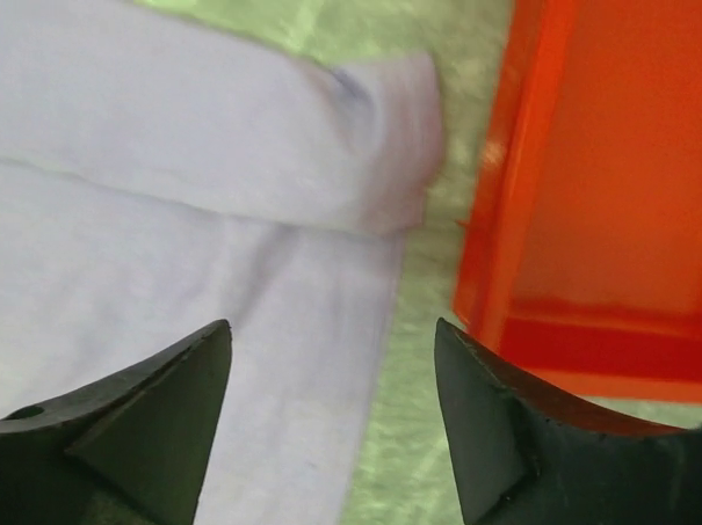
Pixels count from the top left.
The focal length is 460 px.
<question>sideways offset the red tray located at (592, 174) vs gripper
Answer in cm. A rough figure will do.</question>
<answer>Close to 16 cm to the right.</answer>
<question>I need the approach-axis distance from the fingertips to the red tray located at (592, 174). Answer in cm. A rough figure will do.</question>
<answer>I'd say 15 cm.</answer>
